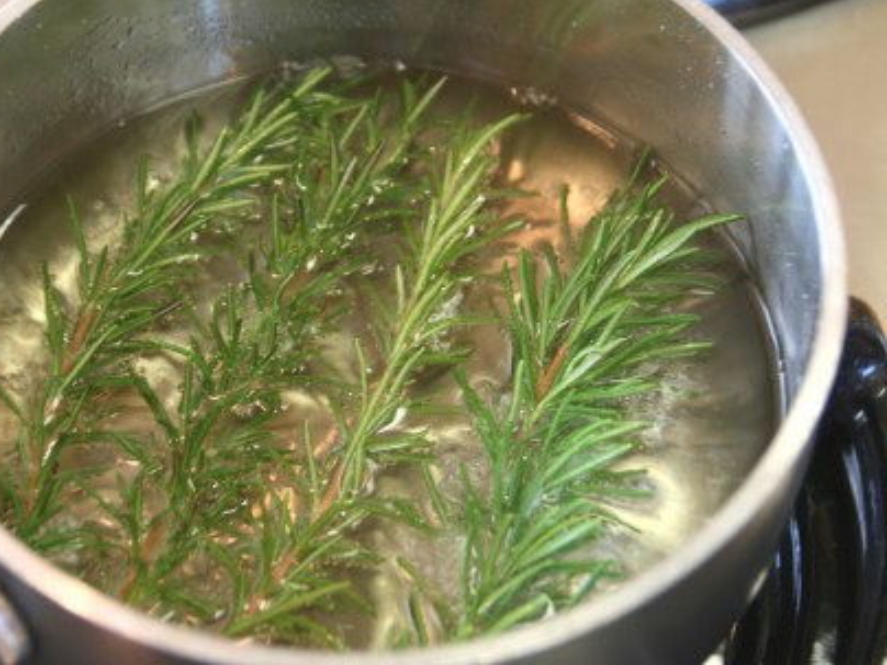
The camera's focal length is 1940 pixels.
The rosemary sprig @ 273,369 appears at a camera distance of 38.9cm.
